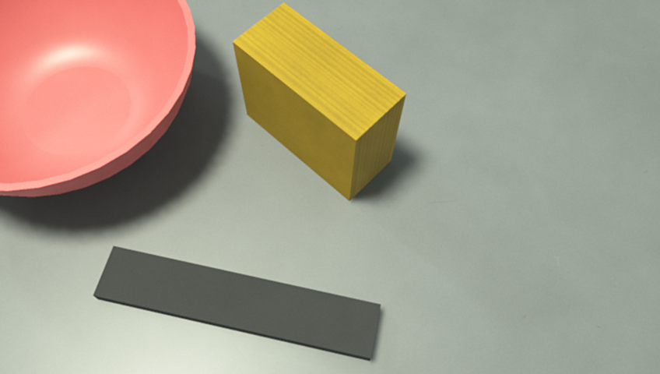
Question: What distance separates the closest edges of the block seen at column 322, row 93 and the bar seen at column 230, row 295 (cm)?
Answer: 4.6

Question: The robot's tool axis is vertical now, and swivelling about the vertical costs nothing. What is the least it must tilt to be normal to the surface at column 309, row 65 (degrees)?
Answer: 0

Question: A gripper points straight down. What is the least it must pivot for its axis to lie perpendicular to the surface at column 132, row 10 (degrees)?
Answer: 57

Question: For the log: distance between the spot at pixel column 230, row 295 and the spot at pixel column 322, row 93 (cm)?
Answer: 9.1

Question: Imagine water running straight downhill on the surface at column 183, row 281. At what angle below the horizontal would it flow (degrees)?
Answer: 0

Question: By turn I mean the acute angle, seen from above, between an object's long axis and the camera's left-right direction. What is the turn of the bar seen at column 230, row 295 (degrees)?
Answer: 12

